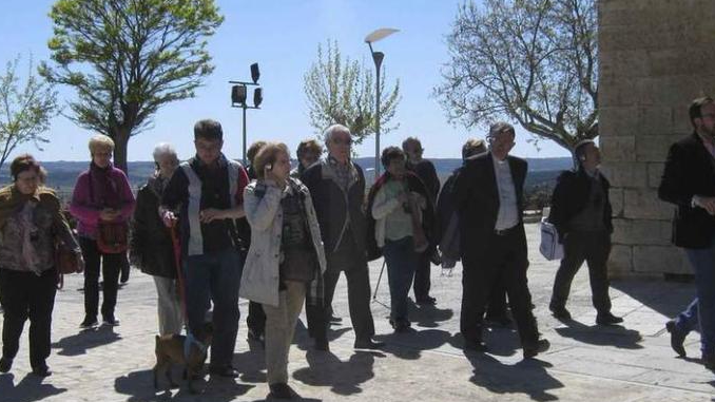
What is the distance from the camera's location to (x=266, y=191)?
6400 mm

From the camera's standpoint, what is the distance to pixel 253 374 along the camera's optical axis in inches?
288

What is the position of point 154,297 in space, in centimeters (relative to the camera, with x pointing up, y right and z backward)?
(-109, -230, -1184)

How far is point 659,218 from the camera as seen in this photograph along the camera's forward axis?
11.2 meters

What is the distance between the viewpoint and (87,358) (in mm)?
8014

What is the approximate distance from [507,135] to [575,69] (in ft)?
102

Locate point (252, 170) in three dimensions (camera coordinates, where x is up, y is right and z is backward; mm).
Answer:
(193, -663, -6620)

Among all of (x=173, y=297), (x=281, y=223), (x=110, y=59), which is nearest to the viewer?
(x=281, y=223)

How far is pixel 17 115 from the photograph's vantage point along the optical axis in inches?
1639

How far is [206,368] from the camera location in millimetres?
7415

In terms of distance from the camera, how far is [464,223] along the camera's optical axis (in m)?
7.82

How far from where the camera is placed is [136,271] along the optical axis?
1518 cm

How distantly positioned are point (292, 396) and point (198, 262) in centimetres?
113

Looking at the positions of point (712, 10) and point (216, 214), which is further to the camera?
point (712, 10)

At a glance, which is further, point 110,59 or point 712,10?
point 110,59

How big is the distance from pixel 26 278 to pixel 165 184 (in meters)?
1.23

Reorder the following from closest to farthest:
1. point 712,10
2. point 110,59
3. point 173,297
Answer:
point 173,297
point 712,10
point 110,59

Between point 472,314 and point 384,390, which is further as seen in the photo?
point 472,314

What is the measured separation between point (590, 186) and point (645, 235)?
266cm

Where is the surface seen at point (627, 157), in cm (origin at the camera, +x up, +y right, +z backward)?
(48, 298, -1144)

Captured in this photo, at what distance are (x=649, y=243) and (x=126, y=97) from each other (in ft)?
123

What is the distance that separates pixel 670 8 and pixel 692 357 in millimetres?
5023

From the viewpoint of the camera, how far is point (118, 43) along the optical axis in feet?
151
